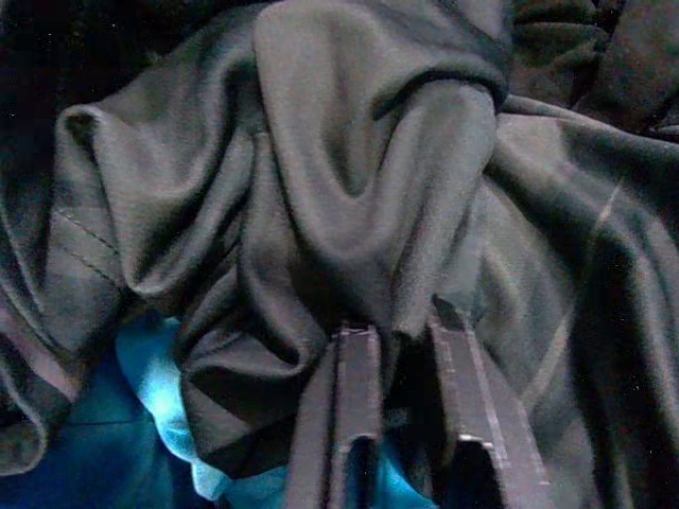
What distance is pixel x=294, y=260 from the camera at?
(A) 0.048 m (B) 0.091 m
B
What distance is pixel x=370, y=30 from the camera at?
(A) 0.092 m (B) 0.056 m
A
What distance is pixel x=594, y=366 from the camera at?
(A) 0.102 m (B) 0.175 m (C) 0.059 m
A
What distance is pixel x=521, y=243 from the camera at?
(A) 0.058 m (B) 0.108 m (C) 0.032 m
B
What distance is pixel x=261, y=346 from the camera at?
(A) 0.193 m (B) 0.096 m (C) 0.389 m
B
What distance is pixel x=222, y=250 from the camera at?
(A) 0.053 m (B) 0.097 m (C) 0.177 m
B
